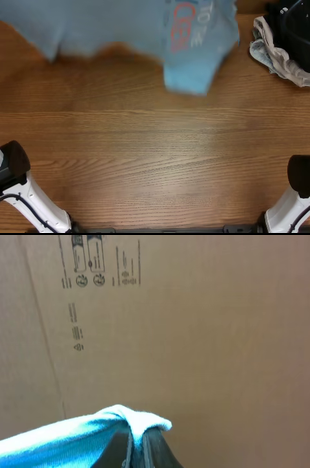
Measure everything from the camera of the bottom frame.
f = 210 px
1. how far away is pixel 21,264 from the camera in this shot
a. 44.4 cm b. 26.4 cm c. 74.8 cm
b
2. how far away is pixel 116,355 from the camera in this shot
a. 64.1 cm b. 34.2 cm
b
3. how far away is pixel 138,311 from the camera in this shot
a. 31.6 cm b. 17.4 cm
a
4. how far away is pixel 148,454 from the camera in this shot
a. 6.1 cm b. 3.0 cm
a
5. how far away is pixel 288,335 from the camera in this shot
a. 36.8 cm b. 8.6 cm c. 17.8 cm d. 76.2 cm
a
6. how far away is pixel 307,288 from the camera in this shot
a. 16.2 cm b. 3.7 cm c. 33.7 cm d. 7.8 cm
c
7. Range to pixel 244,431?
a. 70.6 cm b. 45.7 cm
b
